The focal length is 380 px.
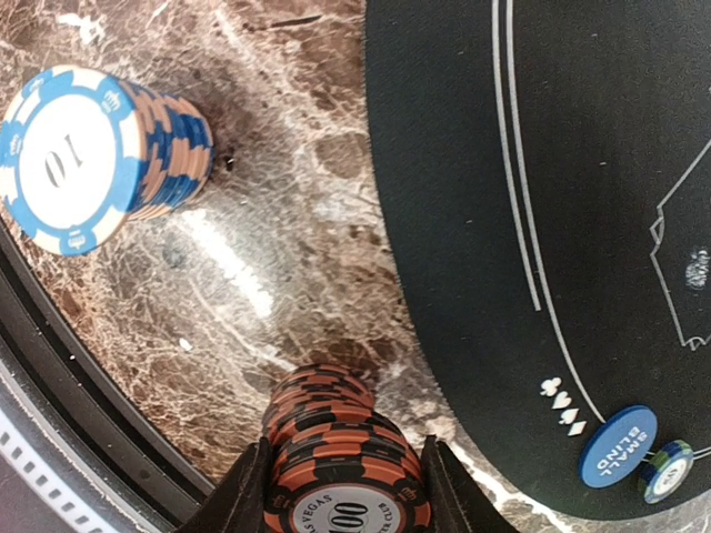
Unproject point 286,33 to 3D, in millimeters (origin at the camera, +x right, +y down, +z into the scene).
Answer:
(-20, -77, 108)

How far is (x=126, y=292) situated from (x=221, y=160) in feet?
0.202

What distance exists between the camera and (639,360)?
0.132m

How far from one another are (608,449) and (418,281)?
131 millimetres

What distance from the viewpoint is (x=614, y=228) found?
120mm

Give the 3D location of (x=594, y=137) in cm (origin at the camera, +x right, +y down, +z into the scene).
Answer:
(9.1, -4.8, 11.3)

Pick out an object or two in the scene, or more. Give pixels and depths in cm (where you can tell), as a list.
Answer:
- chip (666, 471)
- blue small-blind button (619, 446): 13.8 cm

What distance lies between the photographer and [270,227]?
0.122 metres

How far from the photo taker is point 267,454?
3.35 inches

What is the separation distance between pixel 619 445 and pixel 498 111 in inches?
6.41

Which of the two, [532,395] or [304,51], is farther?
[532,395]

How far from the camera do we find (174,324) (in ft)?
0.423

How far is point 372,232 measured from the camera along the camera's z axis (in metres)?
0.122

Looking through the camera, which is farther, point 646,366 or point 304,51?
point 646,366

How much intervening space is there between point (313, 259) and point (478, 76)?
82mm

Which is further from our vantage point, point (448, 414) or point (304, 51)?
point (448, 414)

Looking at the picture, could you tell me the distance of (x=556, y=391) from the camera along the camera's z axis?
5.27 inches

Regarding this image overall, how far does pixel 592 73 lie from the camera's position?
10.8 centimetres
